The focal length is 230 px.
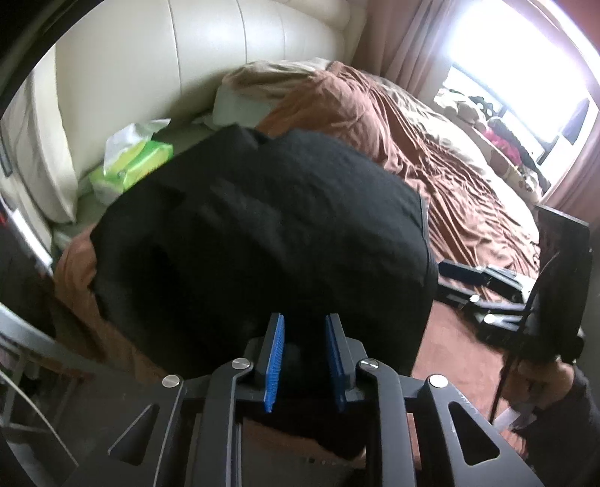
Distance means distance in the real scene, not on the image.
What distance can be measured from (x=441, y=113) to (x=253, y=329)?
1734 millimetres

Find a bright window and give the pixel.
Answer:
(506, 75)

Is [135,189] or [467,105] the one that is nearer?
[135,189]

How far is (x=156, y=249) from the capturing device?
12.5 centimetres

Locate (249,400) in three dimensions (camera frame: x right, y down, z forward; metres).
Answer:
(-0.016, 0.043, 0.060)

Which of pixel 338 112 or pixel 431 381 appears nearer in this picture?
pixel 431 381

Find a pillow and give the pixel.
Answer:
(240,105)

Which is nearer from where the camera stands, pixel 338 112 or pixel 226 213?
pixel 226 213

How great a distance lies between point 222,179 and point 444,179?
0.765 meters

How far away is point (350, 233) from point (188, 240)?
3.85 inches

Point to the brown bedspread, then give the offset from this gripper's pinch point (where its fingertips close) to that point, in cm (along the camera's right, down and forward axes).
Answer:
(431, 161), offset (44.1, -37.0, 50.8)

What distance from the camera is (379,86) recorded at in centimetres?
68.6

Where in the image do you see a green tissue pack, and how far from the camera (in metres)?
(131, 169), 0.244 metres

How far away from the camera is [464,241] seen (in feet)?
1.536

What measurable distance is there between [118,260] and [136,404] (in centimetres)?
11.0

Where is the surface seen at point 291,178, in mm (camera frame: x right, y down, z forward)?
(-7, -59, 156)

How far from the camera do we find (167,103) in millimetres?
310

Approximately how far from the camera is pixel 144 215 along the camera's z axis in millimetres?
142

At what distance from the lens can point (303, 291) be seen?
0.401ft

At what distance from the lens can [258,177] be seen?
0.156 m

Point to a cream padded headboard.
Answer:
[188, 67]

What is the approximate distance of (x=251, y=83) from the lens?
0.364 meters
